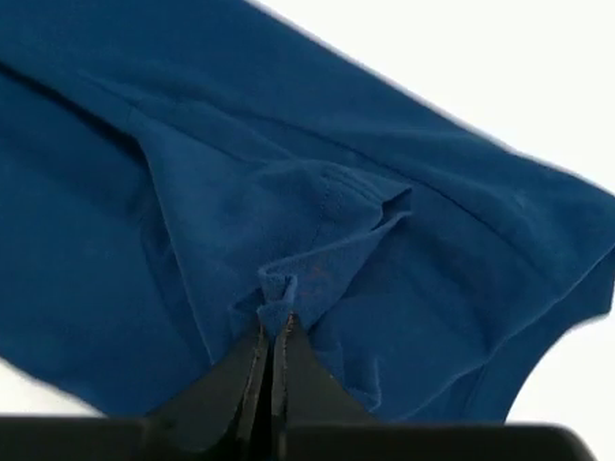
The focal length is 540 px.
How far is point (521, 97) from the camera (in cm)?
28.1
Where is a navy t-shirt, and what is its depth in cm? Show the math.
Position in the image: (117, 167)
Edge pixels: (86, 400), (287, 26)
Size in the image = sqrt((287 - 86)^2 + (400 - 26)^2) = 425 px
Actual size: about 21.8 cm
Depth = focal length * actual size / size in the image = 540 * 21.8 / 425 = 27.7 cm
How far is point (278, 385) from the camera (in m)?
0.094
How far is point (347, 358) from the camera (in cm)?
25.5
